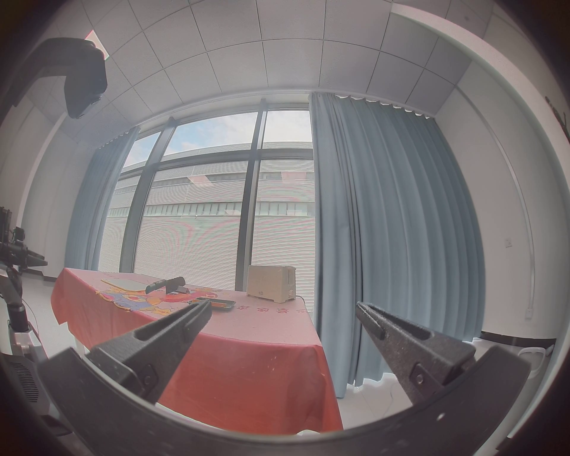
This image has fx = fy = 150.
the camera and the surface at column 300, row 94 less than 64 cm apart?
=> No.
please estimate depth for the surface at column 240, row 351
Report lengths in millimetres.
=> 249 mm.
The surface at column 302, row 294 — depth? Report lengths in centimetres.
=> 111 cm.
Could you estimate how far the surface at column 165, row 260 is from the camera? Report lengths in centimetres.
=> 123 cm.
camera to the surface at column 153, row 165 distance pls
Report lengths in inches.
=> 58 in.
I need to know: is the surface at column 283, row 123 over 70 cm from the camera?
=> Yes.
